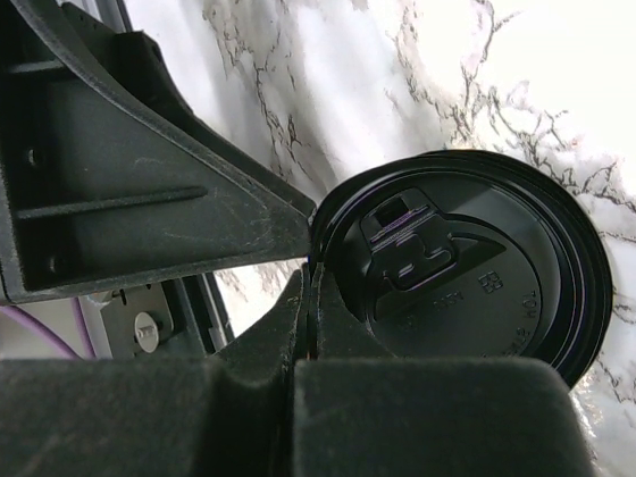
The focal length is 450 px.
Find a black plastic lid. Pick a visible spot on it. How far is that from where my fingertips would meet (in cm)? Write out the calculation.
Where the fingertips would meet: pixel (315, 279), depth ≈ 14.9 cm
Black plastic lid: pixel (460, 252), depth ≈ 13.7 cm
Forward = object depth − fingertip depth = 13.7 − 14.9 = -1.2 cm
Right of the fingertips ≈ 4.5 cm
Down from the fingertips ≈ -1.0 cm
Total distance = √(forward² + right² + down²) = √((-1.2)² + 4.5² + (-1.0)²) = 4.8 cm
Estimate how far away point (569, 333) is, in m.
0.140
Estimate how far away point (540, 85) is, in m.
0.161
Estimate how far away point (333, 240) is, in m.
0.143
